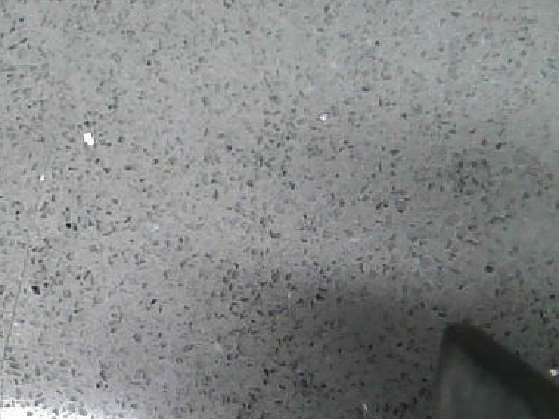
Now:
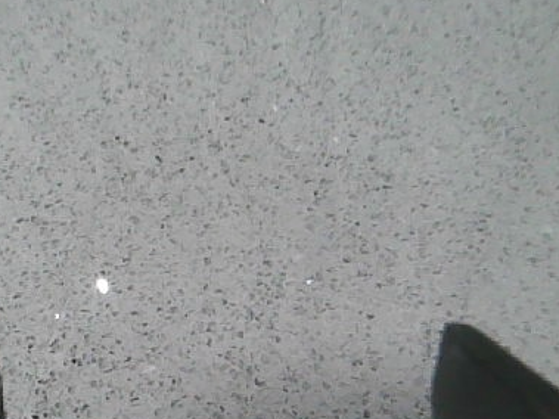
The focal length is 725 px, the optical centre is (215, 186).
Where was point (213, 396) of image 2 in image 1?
[225, 252]
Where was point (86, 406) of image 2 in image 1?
[88, 272]
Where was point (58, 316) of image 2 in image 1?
[43, 177]
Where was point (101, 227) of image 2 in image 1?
[78, 70]
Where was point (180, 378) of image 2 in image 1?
[188, 236]
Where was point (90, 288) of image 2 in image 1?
[75, 142]
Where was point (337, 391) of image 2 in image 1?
[360, 238]
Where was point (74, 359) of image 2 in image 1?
[68, 223]
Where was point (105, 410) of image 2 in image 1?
[110, 276]
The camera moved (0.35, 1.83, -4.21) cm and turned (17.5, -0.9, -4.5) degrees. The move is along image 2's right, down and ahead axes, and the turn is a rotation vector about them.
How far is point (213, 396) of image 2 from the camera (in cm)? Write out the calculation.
Match in image 1: (225, 252)
Lens distortion: small
Without the rotation = (225, 252) rotated by (-17.5, 0.9, 4.5) degrees = (223, 490)
Shift in y = 490 - 396 = 94 px
Pixels from centre = 490 - 186 = 304 px
Depth = (focal length * move down - pixels from centre * move ahead) / shift = (725 * 1.83 - 304 * (-4.21)) / 94 = (1326.75 - (-1279.84)) / 94 = 2606.59 / 94 = 27.7 cm
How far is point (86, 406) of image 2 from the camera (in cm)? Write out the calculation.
Match in image 1: (88, 272)
Lens distortion: small
Without the rotation = (88, 272) rotated by (-17.5, 0.9, 4.5) degrees = (73, 501)
Shift in y = 501 - 406 = 95 px
Pixels from centre = 501 - 186 = 315 px
Depth = (focal length * move down - pixels from centre * move ahead) / shift = (725 * 1.83 - 315 * (-4.21)) / 95 = (1326.75 - (-1326.15)) / 95 = 2652.9 / 95 = 27.9 cm
